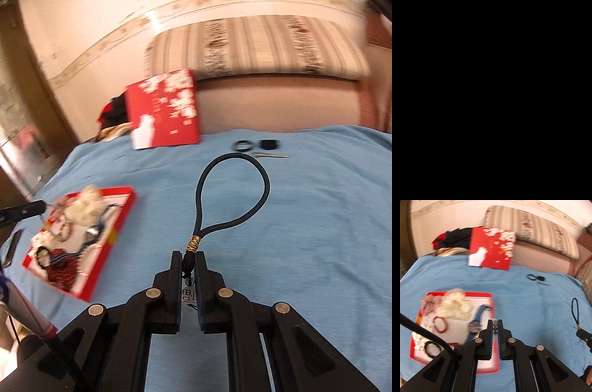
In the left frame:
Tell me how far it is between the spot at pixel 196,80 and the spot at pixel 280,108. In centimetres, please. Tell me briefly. 27.5cm
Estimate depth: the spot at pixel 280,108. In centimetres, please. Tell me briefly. Depth: 47.3cm.
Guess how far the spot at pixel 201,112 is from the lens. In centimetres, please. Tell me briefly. Estimated at 56.6cm.
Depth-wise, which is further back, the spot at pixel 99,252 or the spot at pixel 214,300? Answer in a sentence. I'd go with the spot at pixel 99,252.
